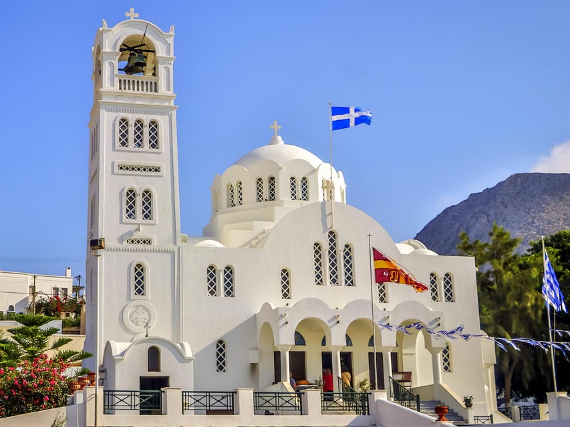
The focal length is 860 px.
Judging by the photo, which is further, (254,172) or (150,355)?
(254,172)

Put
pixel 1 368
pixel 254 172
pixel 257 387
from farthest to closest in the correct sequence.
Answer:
pixel 254 172, pixel 257 387, pixel 1 368

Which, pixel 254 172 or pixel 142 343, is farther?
pixel 254 172

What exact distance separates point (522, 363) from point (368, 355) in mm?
11120

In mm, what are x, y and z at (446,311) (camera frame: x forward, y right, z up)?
(33659, 6285, -3821)

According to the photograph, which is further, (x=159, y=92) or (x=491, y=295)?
(x=491, y=295)

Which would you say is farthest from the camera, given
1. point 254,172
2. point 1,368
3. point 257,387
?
point 254,172

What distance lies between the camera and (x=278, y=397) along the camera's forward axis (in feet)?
82.4

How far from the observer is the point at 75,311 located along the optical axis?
64303 millimetres

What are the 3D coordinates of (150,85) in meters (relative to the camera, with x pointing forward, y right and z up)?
(32.02, -4.98, 4.75)

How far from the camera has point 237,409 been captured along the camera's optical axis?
939 inches

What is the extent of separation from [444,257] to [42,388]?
17.2m

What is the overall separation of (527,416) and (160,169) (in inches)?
640

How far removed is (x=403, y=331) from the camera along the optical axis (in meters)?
29.9

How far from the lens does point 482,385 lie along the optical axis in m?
33.0

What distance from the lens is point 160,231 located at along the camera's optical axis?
1204 inches

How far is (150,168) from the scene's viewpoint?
31154 mm

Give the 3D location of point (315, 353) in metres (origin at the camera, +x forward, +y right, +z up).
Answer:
(31.91, 1.11, -5.17)

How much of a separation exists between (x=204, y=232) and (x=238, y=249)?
19.9 feet

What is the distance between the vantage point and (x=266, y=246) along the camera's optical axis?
104 feet

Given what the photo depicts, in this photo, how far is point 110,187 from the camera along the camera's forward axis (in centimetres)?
3053

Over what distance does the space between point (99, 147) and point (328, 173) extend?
34.3 feet

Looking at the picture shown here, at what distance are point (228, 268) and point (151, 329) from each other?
3.62m
